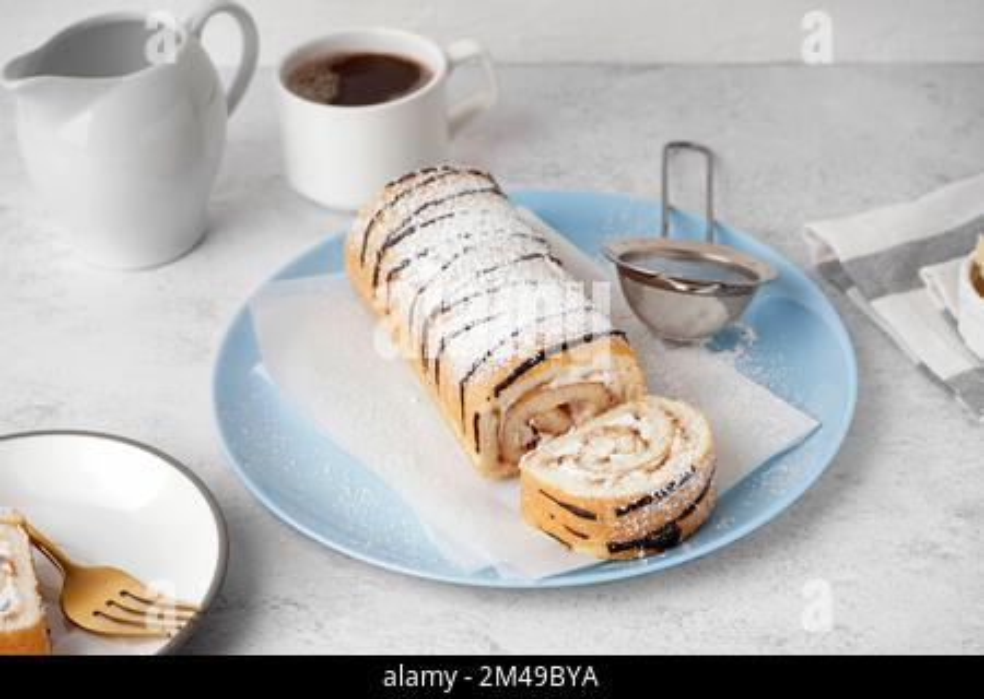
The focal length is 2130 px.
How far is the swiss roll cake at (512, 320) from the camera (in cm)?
92.2
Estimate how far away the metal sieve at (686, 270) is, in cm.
97.0
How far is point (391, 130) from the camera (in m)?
1.048
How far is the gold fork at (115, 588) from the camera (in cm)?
83.2
